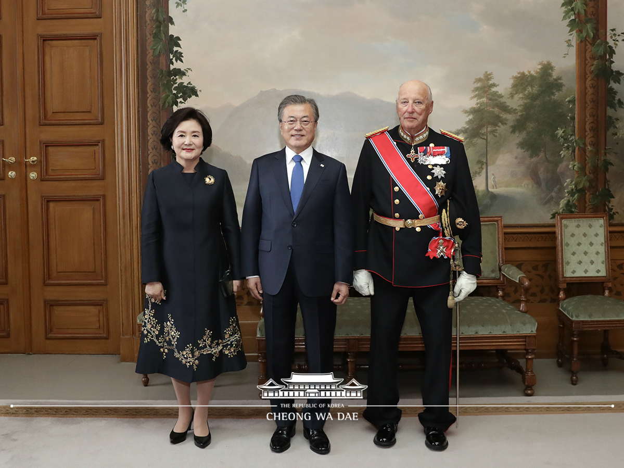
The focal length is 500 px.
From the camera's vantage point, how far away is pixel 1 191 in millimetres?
3862

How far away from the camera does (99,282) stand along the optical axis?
384 cm

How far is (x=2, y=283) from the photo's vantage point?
3894 millimetres

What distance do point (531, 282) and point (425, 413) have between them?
1790mm

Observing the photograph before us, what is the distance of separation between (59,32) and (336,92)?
212 cm

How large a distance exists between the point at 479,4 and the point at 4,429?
401cm

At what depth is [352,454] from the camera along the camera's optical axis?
2.31 meters

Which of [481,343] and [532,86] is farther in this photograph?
[532,86]

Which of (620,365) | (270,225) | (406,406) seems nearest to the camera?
(270,225)

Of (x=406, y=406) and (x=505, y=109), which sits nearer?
(x=406, y=406)

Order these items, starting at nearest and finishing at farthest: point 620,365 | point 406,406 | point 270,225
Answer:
1. point 270,225
2. point 406,406
3. point 620,365

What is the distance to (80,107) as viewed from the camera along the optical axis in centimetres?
378

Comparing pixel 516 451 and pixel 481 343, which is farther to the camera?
pixel 481 343

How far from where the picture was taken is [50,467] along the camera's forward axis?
222cm

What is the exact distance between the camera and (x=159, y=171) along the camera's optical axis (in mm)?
2340

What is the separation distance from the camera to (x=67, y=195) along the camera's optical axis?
12.5 feet

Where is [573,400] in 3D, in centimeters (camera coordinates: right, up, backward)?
(151, -96, -291)

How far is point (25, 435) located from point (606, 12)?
14.9ft

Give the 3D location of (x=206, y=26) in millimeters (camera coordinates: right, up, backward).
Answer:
(-771, 1522, -3692)

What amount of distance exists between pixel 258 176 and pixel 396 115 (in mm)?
1720

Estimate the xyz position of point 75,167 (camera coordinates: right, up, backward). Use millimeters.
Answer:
(-1791, 500, -3809)

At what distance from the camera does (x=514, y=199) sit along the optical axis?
3.71 meters

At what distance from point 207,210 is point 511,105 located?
2498 millimetres
